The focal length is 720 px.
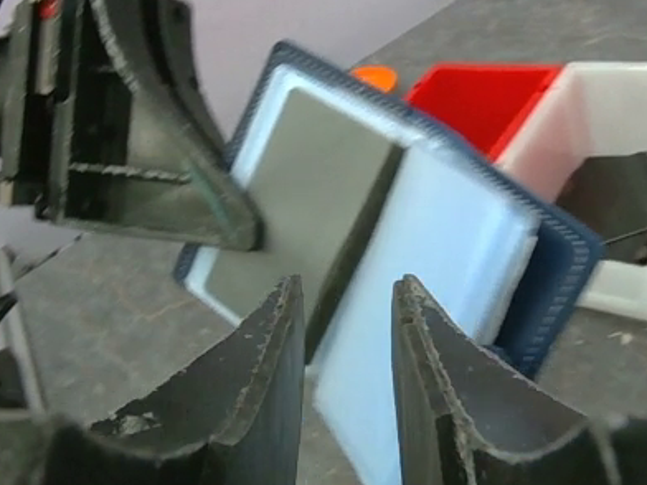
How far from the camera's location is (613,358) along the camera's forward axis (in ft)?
1.340

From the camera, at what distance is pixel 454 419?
3.00 inches

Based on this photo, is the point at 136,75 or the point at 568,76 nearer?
the point at 136,75

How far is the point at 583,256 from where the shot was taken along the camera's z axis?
0.174 metres

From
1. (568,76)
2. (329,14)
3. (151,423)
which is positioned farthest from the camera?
(329,14)

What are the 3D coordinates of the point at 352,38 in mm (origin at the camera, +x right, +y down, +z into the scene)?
(38, -263, 908)

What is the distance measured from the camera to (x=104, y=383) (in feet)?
1.885

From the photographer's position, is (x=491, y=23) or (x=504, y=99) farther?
(x=491, y=23)

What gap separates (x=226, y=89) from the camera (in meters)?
0.858

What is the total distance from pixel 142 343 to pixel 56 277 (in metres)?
0.190

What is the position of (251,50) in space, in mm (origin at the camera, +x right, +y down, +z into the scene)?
(-85, -232, 851)

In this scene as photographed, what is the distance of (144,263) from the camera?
27.12 inches

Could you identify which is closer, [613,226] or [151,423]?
[151,423]

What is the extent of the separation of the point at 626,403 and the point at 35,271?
60.1 centimetres

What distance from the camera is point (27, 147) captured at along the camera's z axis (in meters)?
0.275

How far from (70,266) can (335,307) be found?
22.77 inches

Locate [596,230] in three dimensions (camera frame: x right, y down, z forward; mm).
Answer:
(180, -8, 462)

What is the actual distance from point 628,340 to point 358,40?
60.8 centimetres

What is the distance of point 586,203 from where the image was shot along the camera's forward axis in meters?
0.487

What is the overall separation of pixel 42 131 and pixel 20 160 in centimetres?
1.6

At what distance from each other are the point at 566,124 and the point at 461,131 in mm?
111

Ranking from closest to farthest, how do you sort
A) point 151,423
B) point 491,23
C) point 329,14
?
point 151,423 < point 491,23 < point 329,14

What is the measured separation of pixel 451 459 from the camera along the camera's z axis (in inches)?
2.86
